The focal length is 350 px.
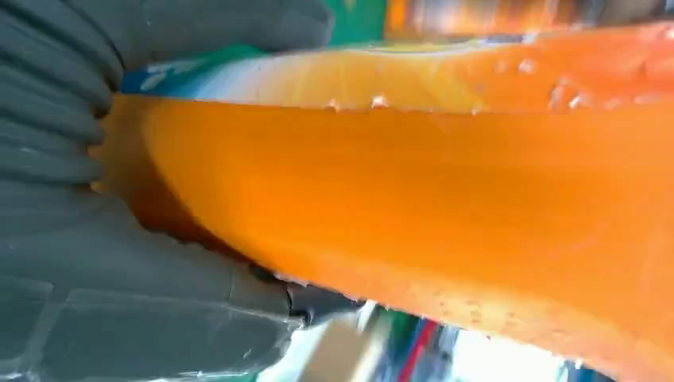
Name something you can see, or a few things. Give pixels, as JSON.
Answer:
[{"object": "grey palm", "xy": [118, 263]}]

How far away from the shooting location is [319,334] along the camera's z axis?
84.6 cm
